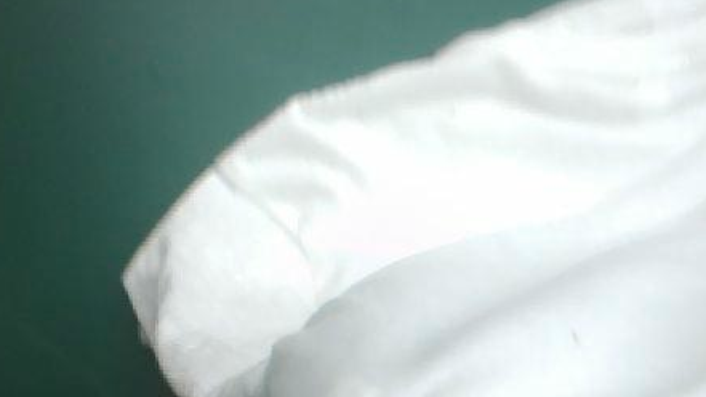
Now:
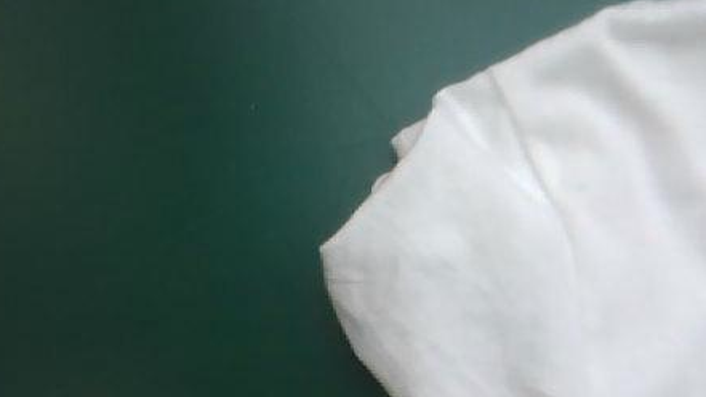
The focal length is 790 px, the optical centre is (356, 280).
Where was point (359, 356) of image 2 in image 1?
out of view
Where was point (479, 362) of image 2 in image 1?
out of view
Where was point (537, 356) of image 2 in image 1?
out of view
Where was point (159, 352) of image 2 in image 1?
out of view
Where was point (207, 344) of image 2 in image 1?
out of view
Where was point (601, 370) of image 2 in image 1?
out of view
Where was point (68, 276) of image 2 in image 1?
out of view
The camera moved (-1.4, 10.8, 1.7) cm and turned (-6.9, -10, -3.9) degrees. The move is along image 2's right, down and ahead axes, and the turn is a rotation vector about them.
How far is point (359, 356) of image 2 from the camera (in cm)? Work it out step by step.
In image 1: out of view, so can't triangulate
Depth ≈ 28.3 cm
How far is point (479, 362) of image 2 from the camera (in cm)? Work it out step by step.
In image 1: out of view, so can't triangulate
Depth ≈ 27.6 cm
